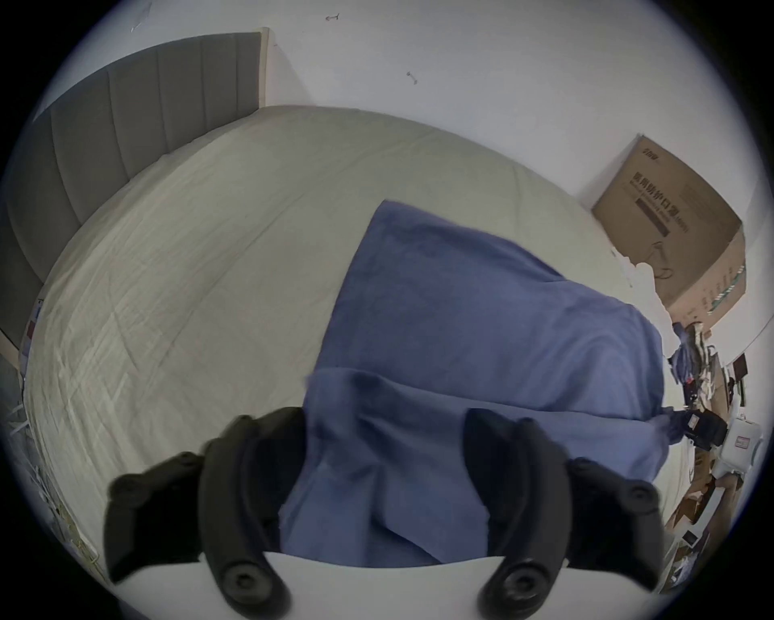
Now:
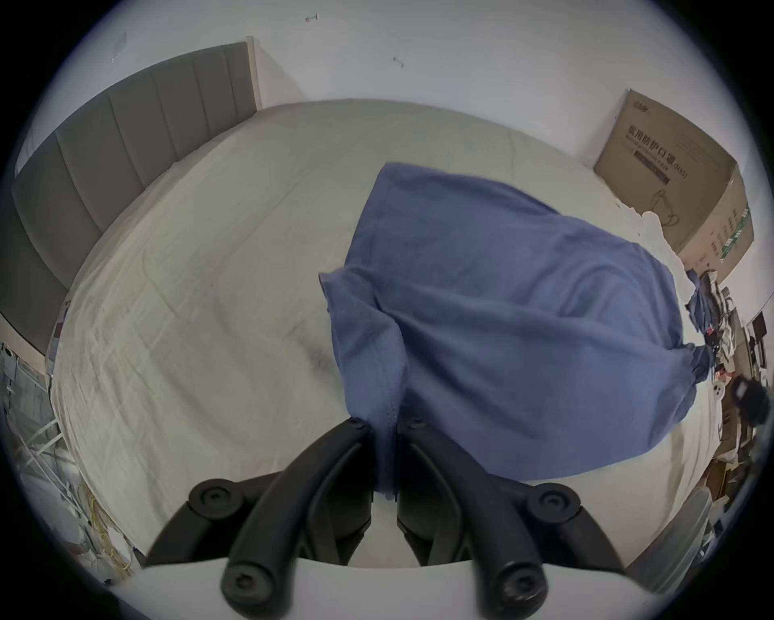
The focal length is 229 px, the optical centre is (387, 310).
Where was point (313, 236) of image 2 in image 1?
[289, 295]
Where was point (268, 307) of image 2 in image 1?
[234, 386]
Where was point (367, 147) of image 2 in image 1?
[365, 174]
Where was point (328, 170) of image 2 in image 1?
[317, 201]
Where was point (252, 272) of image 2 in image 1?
[217, 334]
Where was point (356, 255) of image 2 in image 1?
[336, 335]
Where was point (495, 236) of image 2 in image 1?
[493, 310]
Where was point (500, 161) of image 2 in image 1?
[504, 205]
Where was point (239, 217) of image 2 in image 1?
[210, 250]
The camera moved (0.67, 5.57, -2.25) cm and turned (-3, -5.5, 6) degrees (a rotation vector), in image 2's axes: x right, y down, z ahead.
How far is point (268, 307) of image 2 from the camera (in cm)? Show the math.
Same point in image 1: (234, 386)
Lens distortion: too large to triangulate
Depth by eye ≈ 16.0 cm
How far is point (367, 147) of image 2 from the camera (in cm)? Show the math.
Same point in image 1: (365, 174)
Lens distortion: too large to triangulate
Depth by eye ≈ 31.7 cm
